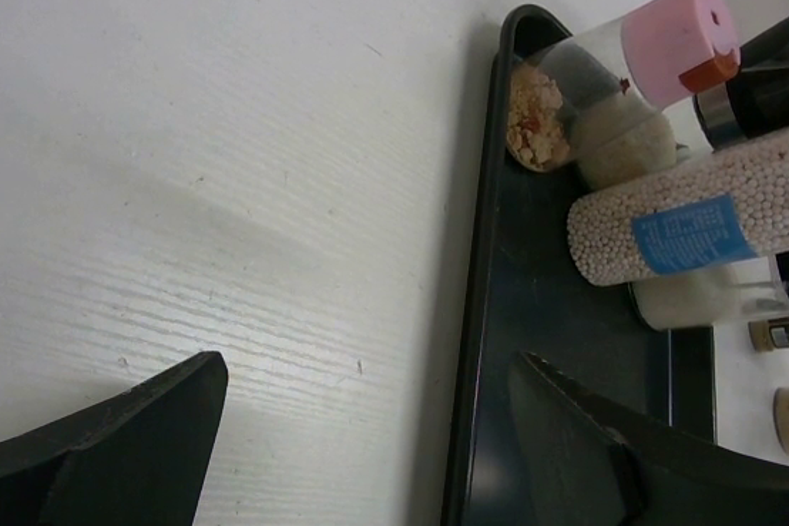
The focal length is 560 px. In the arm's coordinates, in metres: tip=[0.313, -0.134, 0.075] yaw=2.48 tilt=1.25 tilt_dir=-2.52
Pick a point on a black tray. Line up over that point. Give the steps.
Black tray: at (529, 302)
Spot straight below the gripper: (253, 385)
Error right in the picture: about 0.158 m
Error up in the picture: about 0.054 m
Picture right, in the arm's axes = (cos(yaw), sin(yaw)) = (cos(2.48), sin(2.48)) = (-0.789, 0.614)
Picture up, in the arm's axes = (-sin(yaw), cos(yaw)) = (-0.614, -0.789)
Move = error right * picture right + error up * picture up = 0.158 * (-0.789, 0.614) + 0.054 * (-0.614, -0.789) = (-0.158, 0.054) m
New position = tip + move = (0.313, -0.134) + (-0.158, 0.054) = (0.155, -0.080) m
Length of the move = sqrt((-0.158)^2 + 0.054^2) = 0.167 m
Lined up to begin with (within 0.02 m)? 0.167 >= 0.02, so no
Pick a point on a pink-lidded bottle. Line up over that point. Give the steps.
Pink-lidded bottle: at (593, 87)
Spot straight below the gripper: (253, 385)
Error right in the picture: about 0.141 m
Error up in the picture: about 0.150 m
Picture right, in the arm's axes = (cos(yaw), sin(yaw)) = (cos(2.48), sin(2.48)) = (-0.789, 0.614)
Picture up, in the arm's axes = (-sin(yaw), cos(yaw)) = (-0.614, -0.789)
Move = error right * picture right + error up * picture up = 0.141 * (-0.789, 0.614) + 0.150 * (-0.614, -0.789) = (-0.203, -0.032) m
New position = tip + move = (0.313, -0.134) + (-0.203, -0.032) = (0.110, -0.166) m
Length of the move = sqrt((-0.203)^2 + (-0.032)^2) = 0.206 m
Lined up to begin with (within 0.02 m)? 0.206 >= 0.02, so no
